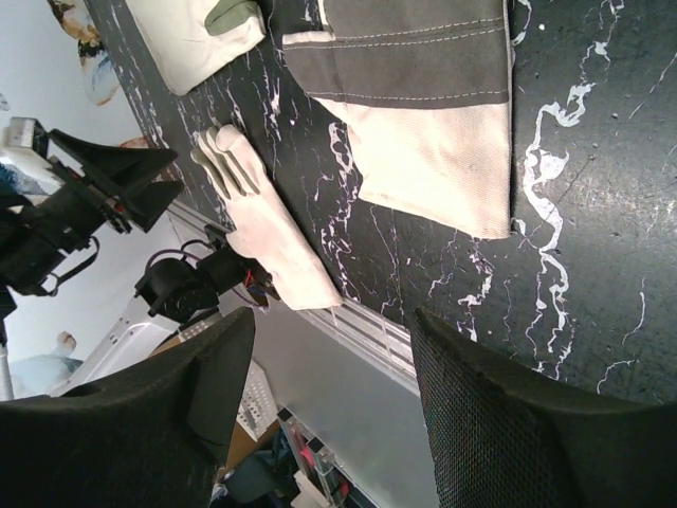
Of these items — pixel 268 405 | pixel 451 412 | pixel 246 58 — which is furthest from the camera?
pixel 268 405

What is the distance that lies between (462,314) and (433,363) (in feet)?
0.785

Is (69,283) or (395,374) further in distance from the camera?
(69,283)

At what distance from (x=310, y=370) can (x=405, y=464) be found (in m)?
0.209

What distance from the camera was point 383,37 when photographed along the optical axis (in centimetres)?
24.0

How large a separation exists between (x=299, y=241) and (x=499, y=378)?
1.315 feet

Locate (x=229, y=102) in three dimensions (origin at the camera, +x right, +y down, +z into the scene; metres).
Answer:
(-0.119, -0.169, 0.446)

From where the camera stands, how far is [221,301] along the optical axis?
894 millimetres

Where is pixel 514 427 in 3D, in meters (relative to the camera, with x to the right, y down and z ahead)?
(0.027, 0.026, 0.063)

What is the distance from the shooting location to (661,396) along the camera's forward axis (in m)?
0.243

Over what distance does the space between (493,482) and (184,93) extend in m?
0.534

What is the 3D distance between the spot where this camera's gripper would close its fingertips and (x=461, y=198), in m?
0.151

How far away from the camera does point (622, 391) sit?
0.261m

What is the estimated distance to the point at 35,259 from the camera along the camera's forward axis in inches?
16.53

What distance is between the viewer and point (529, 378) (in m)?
0.081

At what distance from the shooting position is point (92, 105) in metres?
0.723

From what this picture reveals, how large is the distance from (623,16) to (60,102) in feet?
2.624

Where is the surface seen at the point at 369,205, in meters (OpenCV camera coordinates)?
(0.026, -0.045, 0.359)

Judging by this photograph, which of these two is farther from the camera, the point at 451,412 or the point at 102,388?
the point at 451,412

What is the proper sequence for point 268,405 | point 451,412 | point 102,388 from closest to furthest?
point 102,388
point 451,412
point 268,405

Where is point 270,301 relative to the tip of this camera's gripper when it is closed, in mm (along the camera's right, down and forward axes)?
(-109, 49, 523)

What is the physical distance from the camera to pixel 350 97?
0.280 m

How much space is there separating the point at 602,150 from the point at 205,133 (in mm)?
439

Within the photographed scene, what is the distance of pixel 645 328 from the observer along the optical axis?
0.750 ft

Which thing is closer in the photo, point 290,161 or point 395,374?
point 290,161

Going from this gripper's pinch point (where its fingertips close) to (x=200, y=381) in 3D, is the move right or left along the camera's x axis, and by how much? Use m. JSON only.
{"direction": "left", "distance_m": 0.027}

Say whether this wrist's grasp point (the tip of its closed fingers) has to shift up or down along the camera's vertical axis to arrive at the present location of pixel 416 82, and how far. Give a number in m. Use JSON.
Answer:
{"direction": "up", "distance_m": 0.120}
